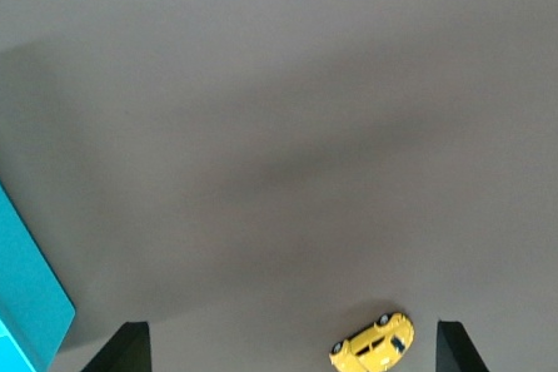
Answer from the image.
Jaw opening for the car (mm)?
51 mm.
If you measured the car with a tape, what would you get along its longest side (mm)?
106 mm.
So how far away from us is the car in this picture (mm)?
564 mm.
